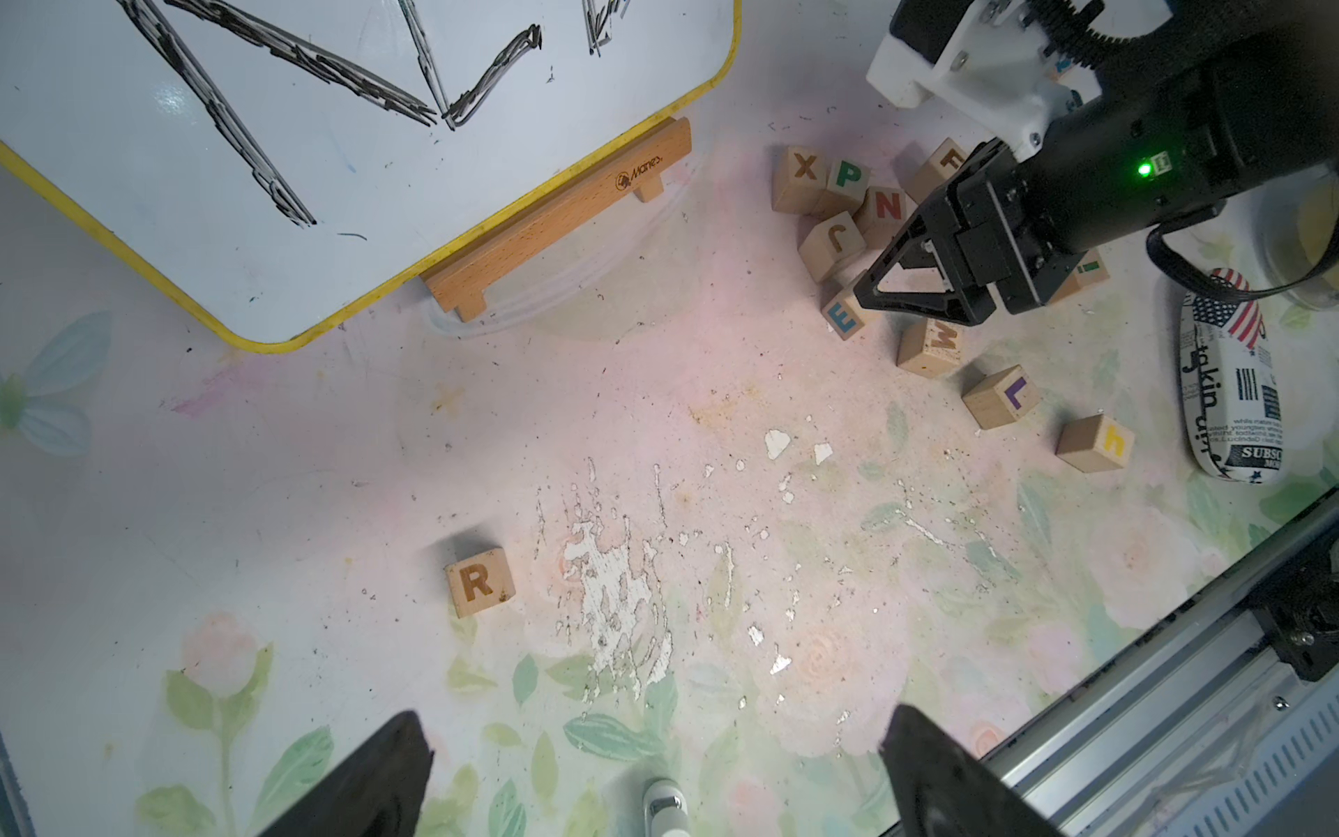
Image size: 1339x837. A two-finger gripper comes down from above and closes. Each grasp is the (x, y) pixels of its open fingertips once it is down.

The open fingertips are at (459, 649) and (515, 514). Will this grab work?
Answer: Yes

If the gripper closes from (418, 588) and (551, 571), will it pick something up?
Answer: Yes

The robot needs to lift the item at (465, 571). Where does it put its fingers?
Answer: [[443, 595], [529, 563]]

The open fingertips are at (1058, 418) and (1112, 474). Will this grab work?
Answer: Yes

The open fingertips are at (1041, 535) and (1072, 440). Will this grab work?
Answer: No

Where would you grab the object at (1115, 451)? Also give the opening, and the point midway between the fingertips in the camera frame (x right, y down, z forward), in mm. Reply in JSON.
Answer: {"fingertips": [[1059, 399], [1111, 492]], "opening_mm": 76, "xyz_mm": [334, -2, 363]}

